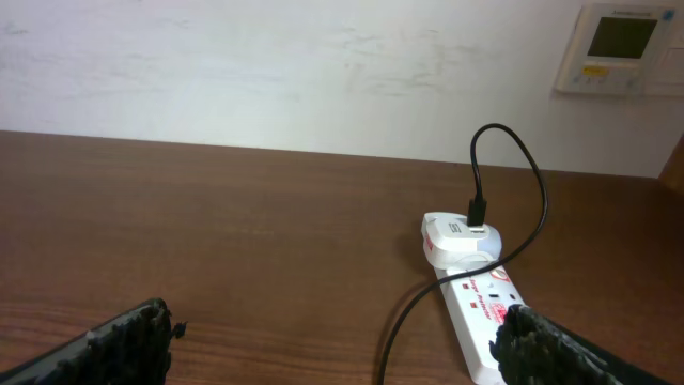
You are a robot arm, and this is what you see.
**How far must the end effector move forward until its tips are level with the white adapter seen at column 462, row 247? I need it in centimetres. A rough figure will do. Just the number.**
21

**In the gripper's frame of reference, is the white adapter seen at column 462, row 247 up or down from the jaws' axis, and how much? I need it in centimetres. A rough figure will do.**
down 11

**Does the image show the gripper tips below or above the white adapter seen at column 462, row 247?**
Below.

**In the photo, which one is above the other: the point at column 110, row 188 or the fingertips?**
The point at column 110, row 188.

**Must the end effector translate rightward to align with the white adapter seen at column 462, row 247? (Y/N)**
Y.

